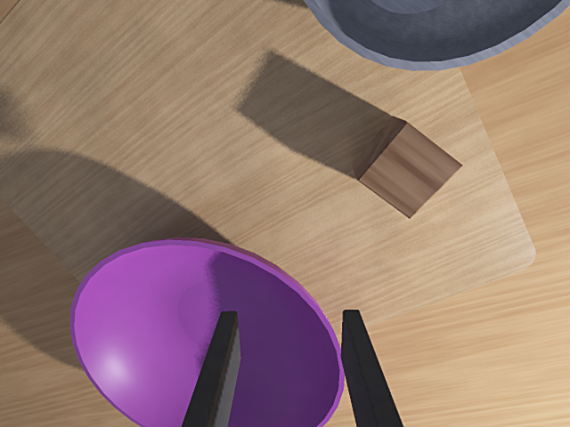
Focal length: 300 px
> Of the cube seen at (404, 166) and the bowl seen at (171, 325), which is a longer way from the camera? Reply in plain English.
The bowl is further away.
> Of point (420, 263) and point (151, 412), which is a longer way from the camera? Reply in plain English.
Point (151, 412) is further away.
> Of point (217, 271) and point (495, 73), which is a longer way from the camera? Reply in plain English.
Point (217, 271) is further away.
